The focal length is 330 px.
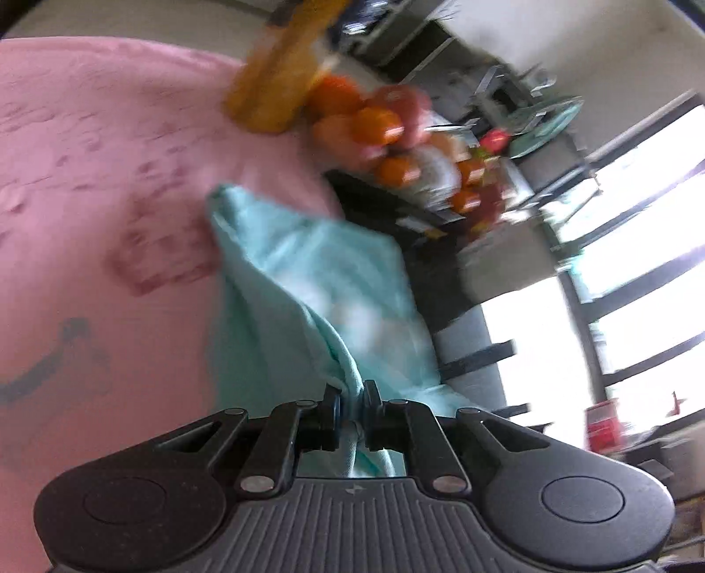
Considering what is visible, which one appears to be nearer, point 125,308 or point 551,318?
point 125,308

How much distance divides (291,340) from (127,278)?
12.1cm

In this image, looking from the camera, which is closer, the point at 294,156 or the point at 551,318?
the point at 294,156

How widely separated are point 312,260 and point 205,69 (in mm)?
296

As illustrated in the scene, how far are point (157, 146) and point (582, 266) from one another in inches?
103.29

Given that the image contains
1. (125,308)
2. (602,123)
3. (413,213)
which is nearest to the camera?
(125,308)

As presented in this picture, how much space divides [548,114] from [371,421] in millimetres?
1828

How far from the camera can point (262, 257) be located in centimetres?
23.1

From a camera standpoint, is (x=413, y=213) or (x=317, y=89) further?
(x=413, y=213)

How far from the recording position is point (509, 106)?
1.711m

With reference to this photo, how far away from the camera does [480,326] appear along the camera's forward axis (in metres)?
0.415

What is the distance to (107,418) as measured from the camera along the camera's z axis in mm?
138

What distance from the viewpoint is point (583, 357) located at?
1.920 metres

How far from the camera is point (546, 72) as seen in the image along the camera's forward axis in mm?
1641

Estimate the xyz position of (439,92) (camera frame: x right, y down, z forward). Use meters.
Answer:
(0.542, -1.420, 1.742)

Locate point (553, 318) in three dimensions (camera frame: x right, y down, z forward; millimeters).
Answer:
(1297, 45, 1873)

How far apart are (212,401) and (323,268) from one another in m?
0.139

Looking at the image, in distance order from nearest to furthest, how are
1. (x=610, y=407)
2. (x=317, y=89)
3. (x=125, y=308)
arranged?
(x=125, y=308)
(x=610, y=407)
(x=317, y=89)

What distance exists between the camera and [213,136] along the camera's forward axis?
0.262 meters

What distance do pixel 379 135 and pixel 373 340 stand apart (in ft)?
0.659

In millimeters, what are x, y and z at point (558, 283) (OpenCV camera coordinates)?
(1473, -200, 2060)

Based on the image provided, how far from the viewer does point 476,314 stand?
420mm

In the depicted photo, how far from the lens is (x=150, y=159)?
0.696 feet
